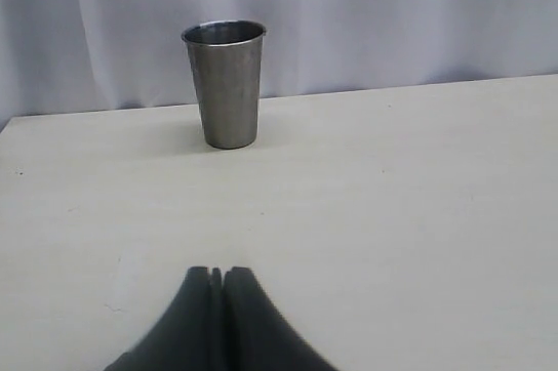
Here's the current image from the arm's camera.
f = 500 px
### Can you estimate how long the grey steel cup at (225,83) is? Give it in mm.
approx. 139 mm

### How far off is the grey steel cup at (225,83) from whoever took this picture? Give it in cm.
approx. 52.7 cm

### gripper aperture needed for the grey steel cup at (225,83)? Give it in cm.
approx. 7.2 cm

